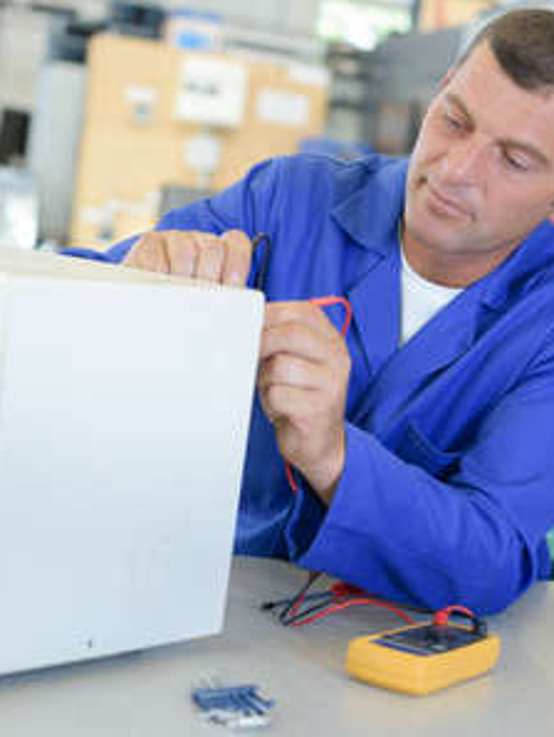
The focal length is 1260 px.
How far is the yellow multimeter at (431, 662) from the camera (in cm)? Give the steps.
Endpoints: (346, 673), (500, 642)
True size ≈ 9.9 cm
Size in the image = √((500 − 346)² + (673 − 642)²) = 157 px
Distance from the camera = focal length × true size / size in the image = 1260 × 9.9 / 157 = 79.5 cm
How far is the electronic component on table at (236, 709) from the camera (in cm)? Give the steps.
Endpoints: (191, 702), (273, 702)
True size ≈ 4.6 cm
Size in the image = 273 − 191 = 82 px
Distance from the camera = focal length × true size / size in the image = 1260 × 4.6 / 82 = 70.7 cm
